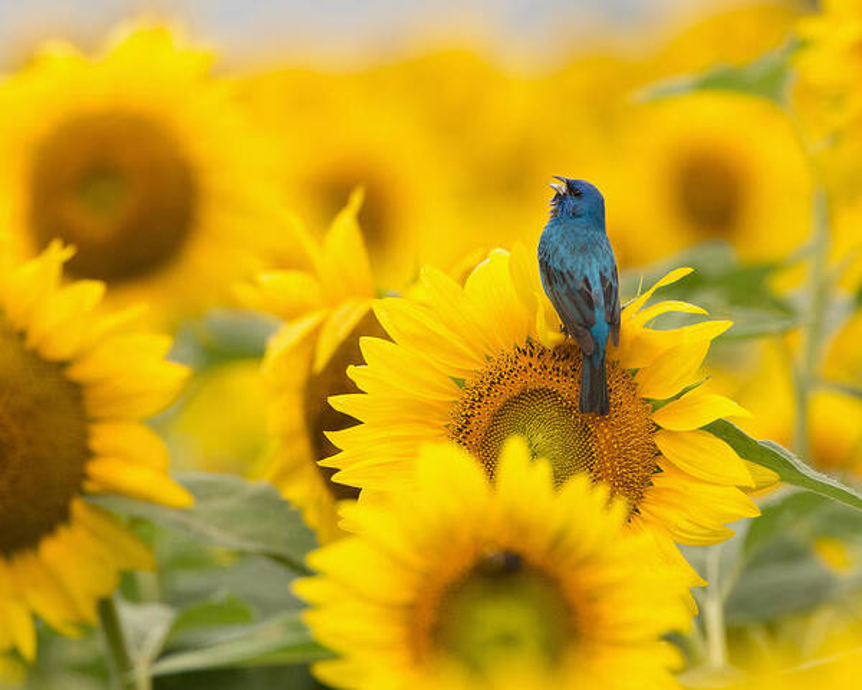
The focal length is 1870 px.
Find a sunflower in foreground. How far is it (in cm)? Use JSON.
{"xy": [533, 398], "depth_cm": 99.6}
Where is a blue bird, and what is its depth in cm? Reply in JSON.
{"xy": [582, 282], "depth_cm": 92.7}
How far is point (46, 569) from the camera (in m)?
1.196
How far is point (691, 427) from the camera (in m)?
0.961
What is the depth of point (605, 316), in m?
0.933
